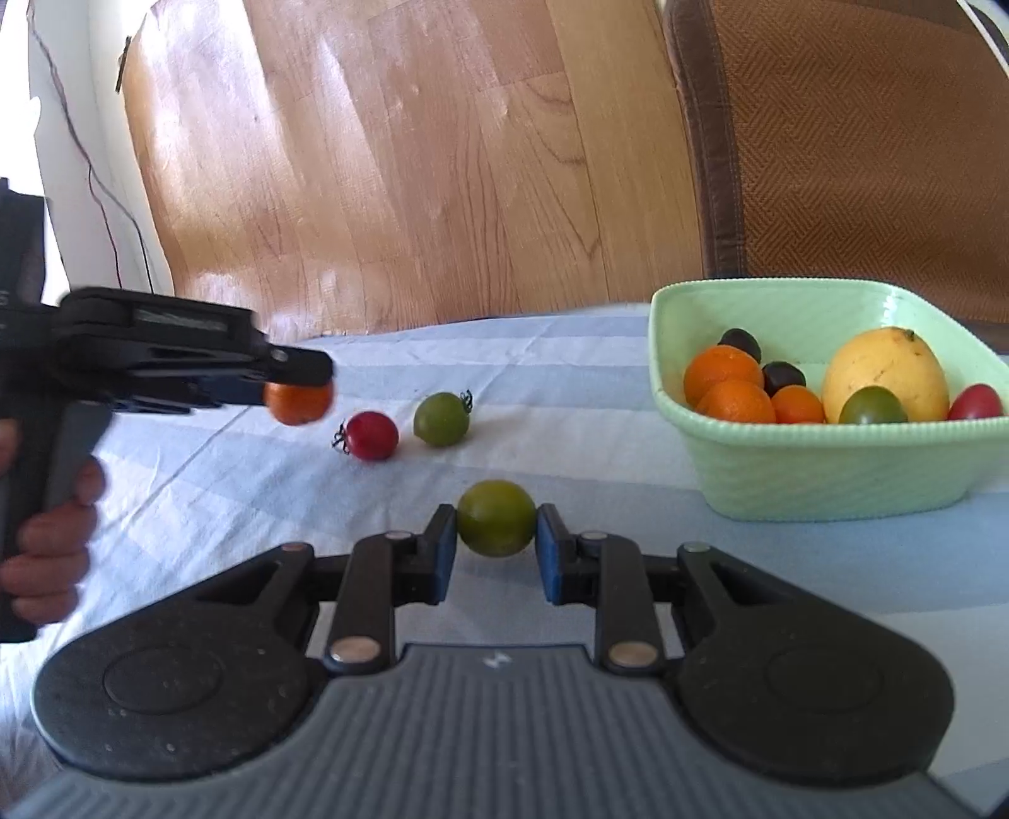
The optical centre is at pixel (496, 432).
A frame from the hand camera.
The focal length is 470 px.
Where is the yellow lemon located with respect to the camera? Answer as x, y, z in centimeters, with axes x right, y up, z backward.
[14.7, 1.0, -13.1]

